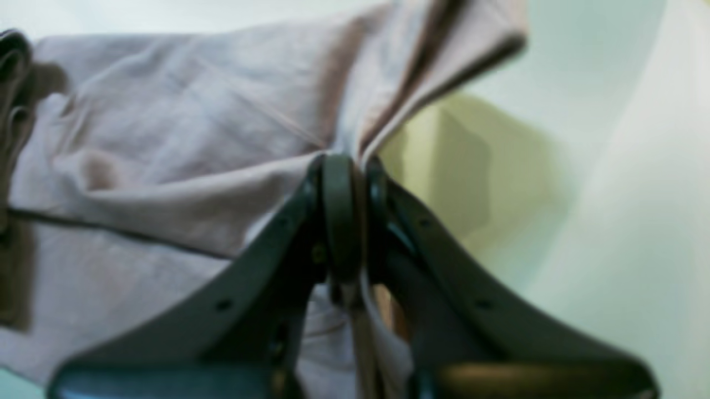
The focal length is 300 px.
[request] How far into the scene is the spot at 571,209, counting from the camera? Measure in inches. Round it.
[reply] approx. 7 inches
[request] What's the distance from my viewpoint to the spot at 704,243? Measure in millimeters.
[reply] approx. 171 millimeters
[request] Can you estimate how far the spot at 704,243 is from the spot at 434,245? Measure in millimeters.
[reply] approx. 206 millimeters
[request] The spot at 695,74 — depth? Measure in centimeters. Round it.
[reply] approx. 18 centimeters
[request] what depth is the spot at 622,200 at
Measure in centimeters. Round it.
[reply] approx. 17 centimeters
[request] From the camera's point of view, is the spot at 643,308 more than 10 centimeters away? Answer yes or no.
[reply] yes
